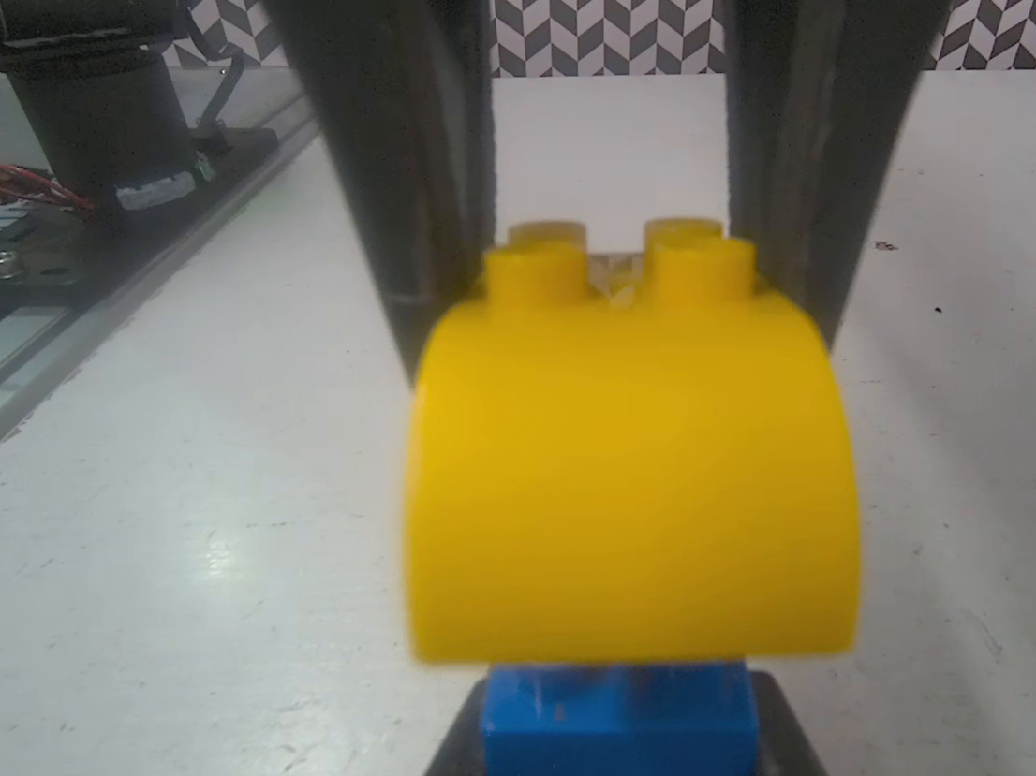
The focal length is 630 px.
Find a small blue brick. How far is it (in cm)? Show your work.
Location: (578, 770)
Opposite edges: (485, 756), (755, 752)
Apparent size = sqrt((755 - 485)^2 + (756 - 752)^2) = 270 px
True size: about 3.0 cm
Distance = focal length * true size / apparent size = 630 * 3.0 / 270 = 7.0 cm
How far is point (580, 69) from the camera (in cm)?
54.3
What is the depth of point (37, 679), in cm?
12.9
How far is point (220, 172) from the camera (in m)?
0.338
